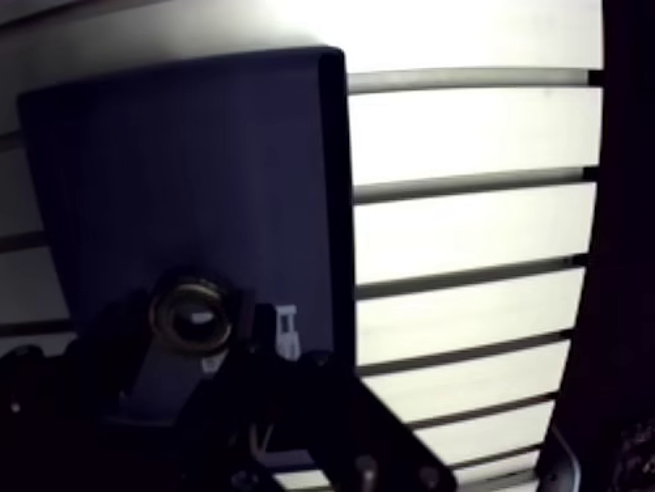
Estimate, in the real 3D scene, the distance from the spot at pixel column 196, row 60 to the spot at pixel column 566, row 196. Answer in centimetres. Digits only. 18.9
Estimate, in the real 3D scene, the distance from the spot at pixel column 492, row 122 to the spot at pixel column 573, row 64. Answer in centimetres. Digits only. 5.3
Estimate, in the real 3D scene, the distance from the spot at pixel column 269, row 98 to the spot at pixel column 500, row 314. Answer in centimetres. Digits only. 16.6
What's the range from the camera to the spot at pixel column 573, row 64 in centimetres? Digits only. 20.9
